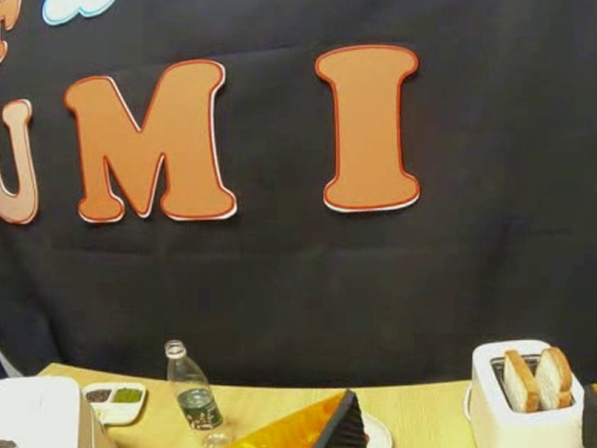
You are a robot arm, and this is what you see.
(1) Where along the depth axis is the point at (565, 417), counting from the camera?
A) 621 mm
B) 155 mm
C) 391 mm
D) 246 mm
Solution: C
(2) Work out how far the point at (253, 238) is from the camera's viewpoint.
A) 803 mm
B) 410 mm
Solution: A
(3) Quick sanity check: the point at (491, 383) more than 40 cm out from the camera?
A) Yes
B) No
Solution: A
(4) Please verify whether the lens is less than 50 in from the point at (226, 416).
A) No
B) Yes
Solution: B
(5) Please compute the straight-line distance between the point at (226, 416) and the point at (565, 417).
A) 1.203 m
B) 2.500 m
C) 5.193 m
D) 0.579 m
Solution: D
